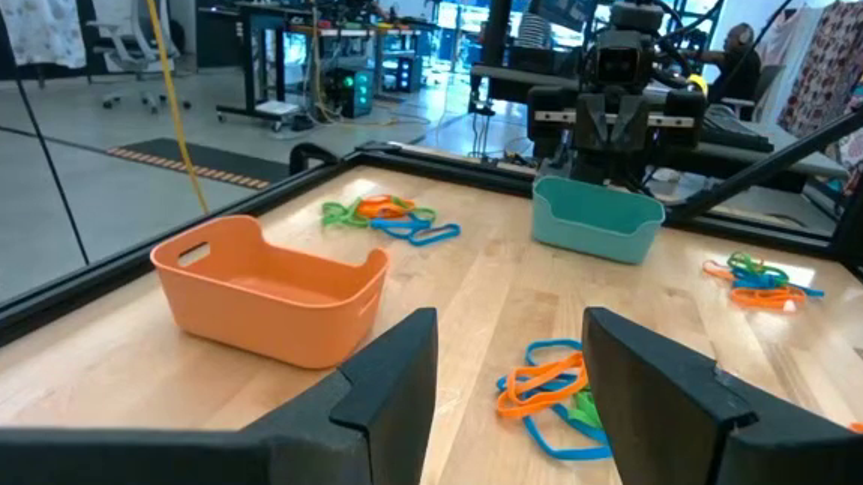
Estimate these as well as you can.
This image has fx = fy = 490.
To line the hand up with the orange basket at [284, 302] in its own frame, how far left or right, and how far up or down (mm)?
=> 124 left / 77 down
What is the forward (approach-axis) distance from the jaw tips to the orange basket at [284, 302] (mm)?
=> 176
